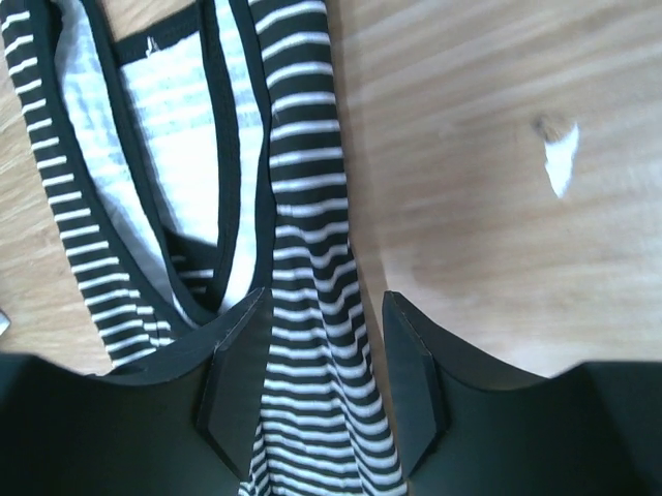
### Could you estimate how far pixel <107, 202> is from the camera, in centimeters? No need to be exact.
about 21 centimeters

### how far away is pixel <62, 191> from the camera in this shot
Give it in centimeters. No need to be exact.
about 21 centimeters

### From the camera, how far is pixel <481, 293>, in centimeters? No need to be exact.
about 15 centimeters

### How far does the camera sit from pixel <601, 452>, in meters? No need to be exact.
about 0.03 meters

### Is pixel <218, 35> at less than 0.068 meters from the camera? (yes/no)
no

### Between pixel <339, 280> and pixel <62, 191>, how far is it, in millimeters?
about 157 millimeters

